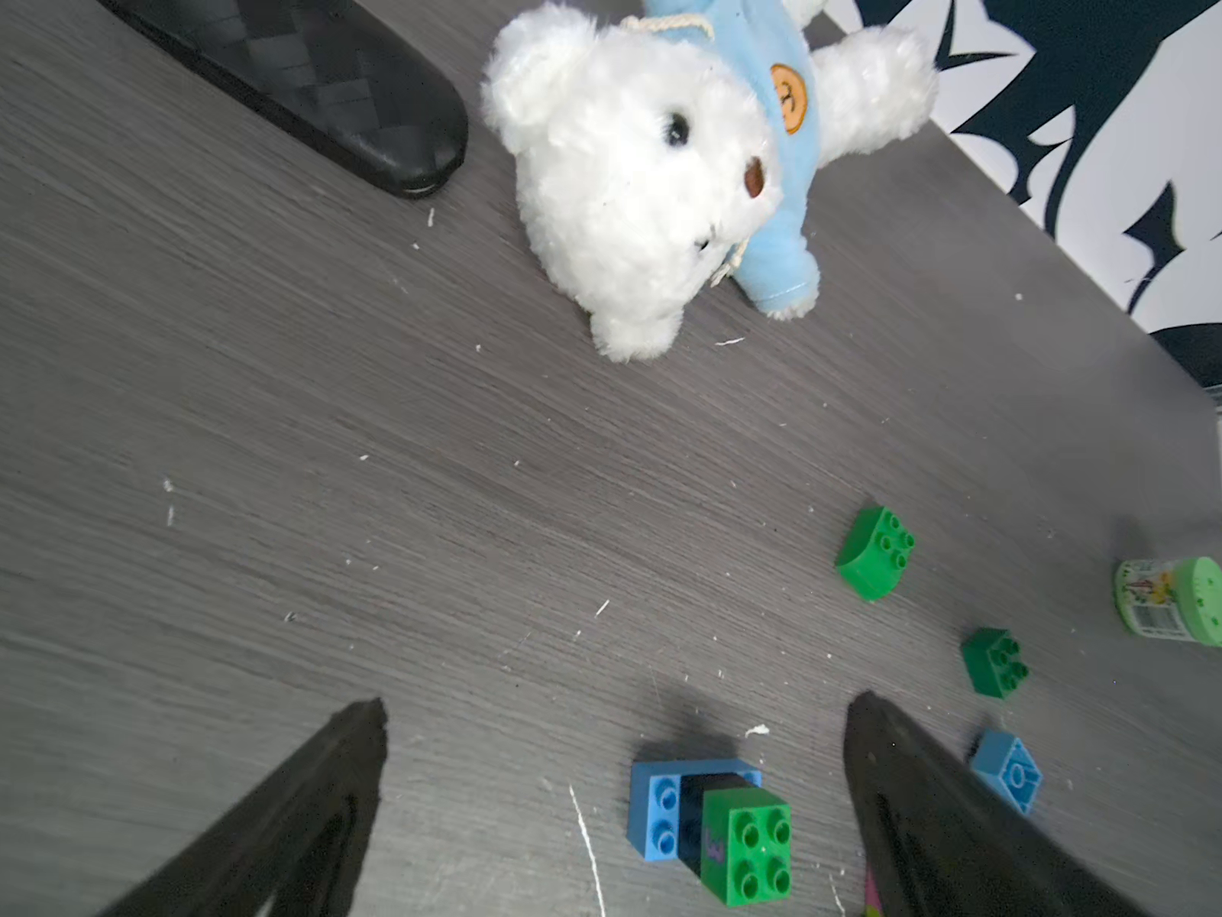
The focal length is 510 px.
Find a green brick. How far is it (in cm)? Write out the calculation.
Location: (746, 816)
Edge pixels: (701, 847), (789, 846)
Apparent size = sqrt((789 - 701)^2 + (847 - 846)^2) = 88 px
Physical size ≈ 3.5 cm
Depth = focal length * physical size / apparent size = 510 * 3.5 / 88 = 20.3 cm
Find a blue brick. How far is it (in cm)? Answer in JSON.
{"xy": [1001, 762], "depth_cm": 32.6}
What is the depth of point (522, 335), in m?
0.27
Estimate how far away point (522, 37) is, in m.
0.20
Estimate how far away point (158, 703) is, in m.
0.18
